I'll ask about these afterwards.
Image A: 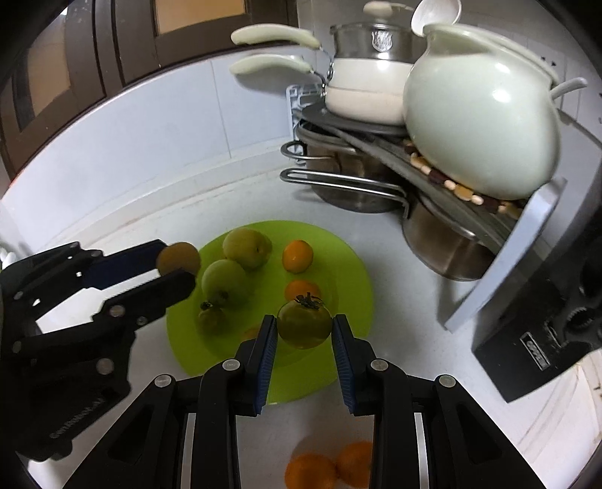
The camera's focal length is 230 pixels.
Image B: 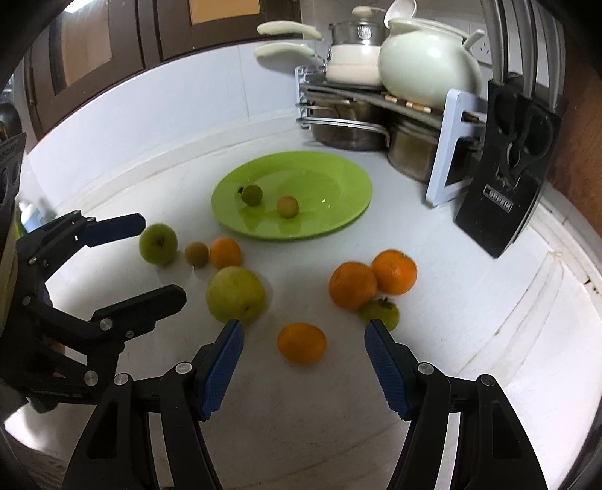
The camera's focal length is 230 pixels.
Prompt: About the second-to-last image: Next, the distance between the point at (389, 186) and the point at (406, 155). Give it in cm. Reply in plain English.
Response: Going straight from the point at (389, 186) to the point at (406, 155) covers 7.5 cm.

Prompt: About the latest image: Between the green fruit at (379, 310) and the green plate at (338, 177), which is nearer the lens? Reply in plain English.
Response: For the green plate at (338, 177) versus the green fruit at (379, 310), closer to the camera is the green fruit.

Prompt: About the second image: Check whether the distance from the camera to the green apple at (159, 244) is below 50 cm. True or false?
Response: True.

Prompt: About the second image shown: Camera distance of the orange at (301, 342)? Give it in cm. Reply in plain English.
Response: In camera coordinates, the orange at (301, 342) has a depth of 15.4 cm.

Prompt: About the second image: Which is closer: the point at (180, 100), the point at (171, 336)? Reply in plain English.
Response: Of the point at (180, 100) and the point at (171, 336), the camera is closer to the point at (171, 336).

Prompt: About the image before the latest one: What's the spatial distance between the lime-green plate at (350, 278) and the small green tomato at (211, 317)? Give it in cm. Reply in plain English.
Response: Taking depth into account, the lime-green plate at (350, 278) and the small green tomato at (211, 317) are 14.6 cm apart.

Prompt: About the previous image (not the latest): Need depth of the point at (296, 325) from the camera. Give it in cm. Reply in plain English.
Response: Judging by eye, the point at (296, 325) is 11.0 cm from the camera.

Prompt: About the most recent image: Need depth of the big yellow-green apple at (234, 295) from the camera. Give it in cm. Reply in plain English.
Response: The image puts the big yellow-green apple at (234, 295) at a depth of 16.4 cm.

